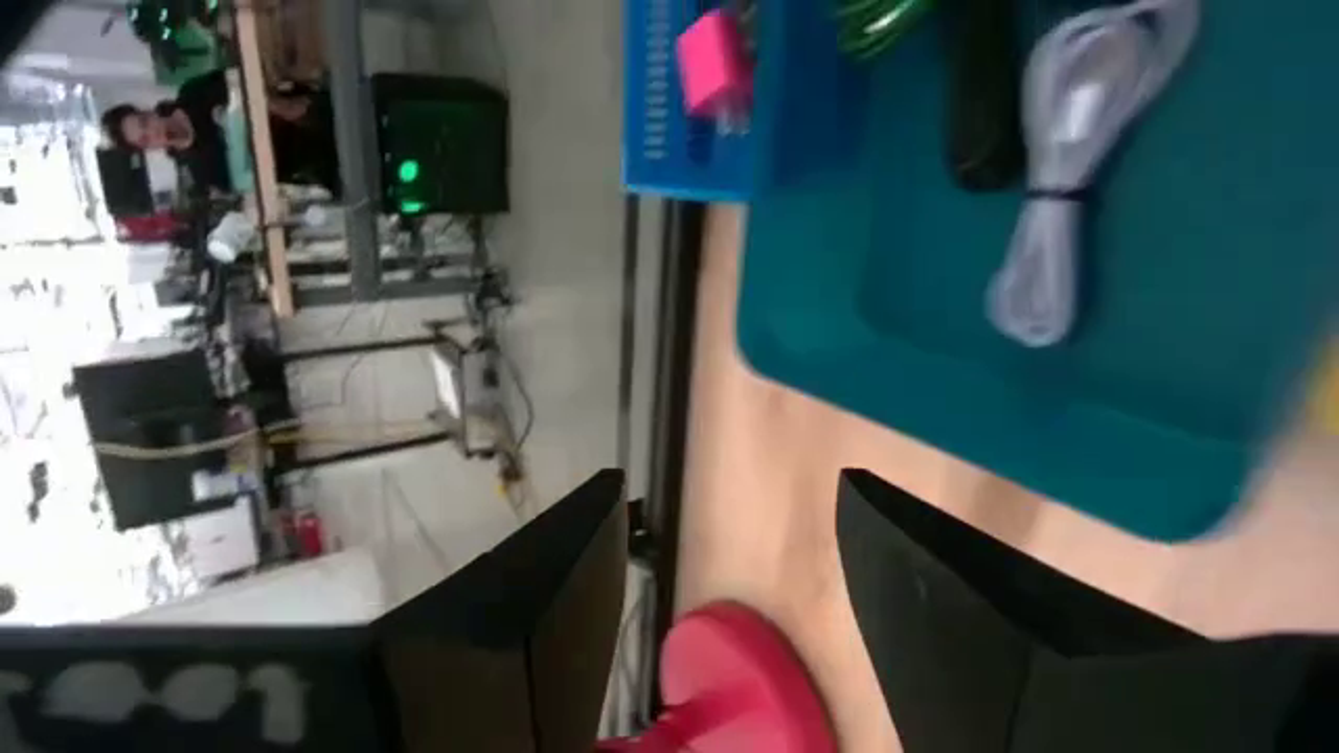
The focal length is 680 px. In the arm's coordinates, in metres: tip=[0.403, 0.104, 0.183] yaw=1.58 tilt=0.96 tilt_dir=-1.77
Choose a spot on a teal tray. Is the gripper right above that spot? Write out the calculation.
Teal tray: at (1172, 398)
Spot straight below the gripper: (1179, 380)
Error right in the picture ≈ -0.002 m
Error up in the picture ≈ -0.007 m
Picture right, in the arm's axes = (cos(yaw), sin(yaw)) = (cos(1.58), sin(1.58)) = (-0.009, 1.000)
Picture up, in the arm's axes = (-sin(yaw), cos(yaw)) = (-1.000, -0.009)
Move = error right × picture right + error up × picture up = -0.002 × (-0.009, 1.000) + (-0.007) × (-1.000, -0.009) = (0.007, -0.002) m
Target = tip + move = (0.403, 0.104) + (0.007, -0.002) = (0.410, 0.102) m
Distance to move = √(0.007² + (-0.002)²) = 0.007 m
Lined up (within 0.02 m)? 0.007 < 0.02, so yes
